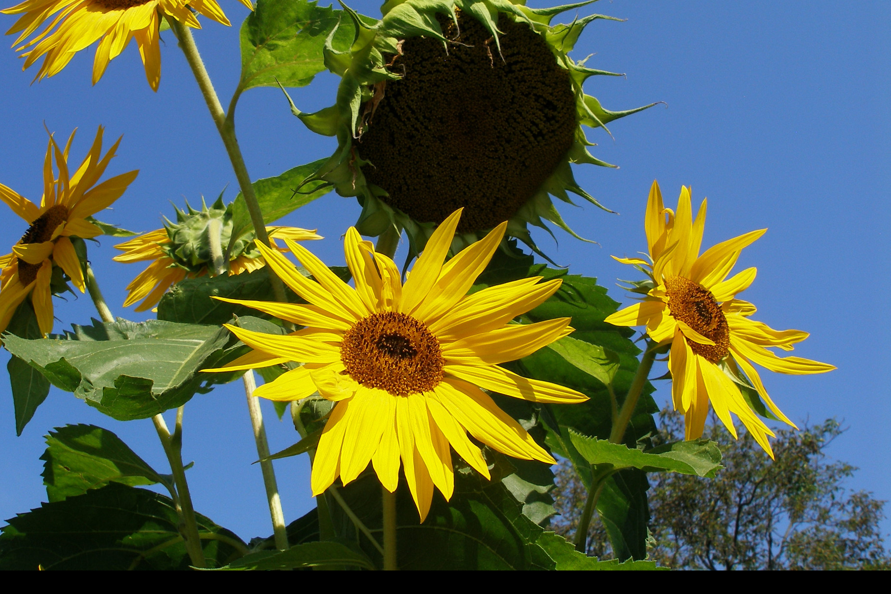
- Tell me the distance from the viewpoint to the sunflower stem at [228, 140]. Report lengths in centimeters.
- 64.9 cm
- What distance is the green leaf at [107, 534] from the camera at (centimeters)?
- 66.9 cm
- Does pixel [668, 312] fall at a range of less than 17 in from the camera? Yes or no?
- no
